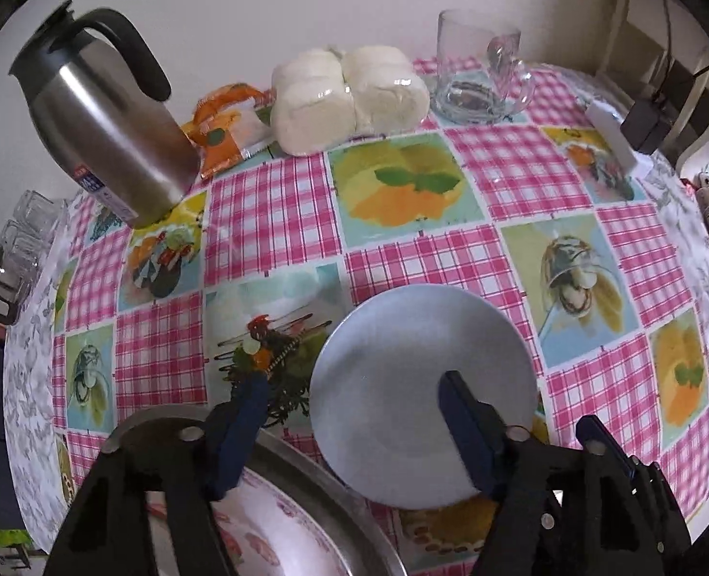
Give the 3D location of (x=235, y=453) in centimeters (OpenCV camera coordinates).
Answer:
(-3.7, 5.1, 7.6)

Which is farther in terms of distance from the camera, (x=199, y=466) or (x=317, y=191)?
(x=317, y=191)

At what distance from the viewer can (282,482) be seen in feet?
0.392

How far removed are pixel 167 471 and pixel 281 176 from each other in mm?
255

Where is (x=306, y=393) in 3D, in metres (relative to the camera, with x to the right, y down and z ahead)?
(-0.032, 0.071, 0.190)

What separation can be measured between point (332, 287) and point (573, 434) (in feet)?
0.698

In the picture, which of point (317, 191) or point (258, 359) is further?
point (317, 191)

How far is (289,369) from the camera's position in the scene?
0.197 meters

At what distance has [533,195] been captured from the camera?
0.220 meters

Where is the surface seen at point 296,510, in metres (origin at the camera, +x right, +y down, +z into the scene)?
(-0.028, 0.108, 0.113)

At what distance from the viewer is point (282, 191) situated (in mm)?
251

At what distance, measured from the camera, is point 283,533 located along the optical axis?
12.8 centimetres

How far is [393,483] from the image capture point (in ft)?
0.411

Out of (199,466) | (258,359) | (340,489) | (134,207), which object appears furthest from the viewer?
(134,207)

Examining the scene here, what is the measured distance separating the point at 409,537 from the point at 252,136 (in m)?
0.365

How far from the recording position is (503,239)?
21.0cm

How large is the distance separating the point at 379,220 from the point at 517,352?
0.142 m

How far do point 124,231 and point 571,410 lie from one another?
1.592 ft

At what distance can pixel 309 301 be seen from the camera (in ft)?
0.698

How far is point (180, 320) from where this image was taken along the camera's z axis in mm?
223

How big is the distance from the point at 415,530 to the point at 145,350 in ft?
0.871

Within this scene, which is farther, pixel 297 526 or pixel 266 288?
pixel 266 288

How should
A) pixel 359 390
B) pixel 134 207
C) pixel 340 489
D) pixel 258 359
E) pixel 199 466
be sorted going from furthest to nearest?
pixel 134 207 > pixel 258 359 > pixel 359 390 > pixel 340 489 > pixel 199 466
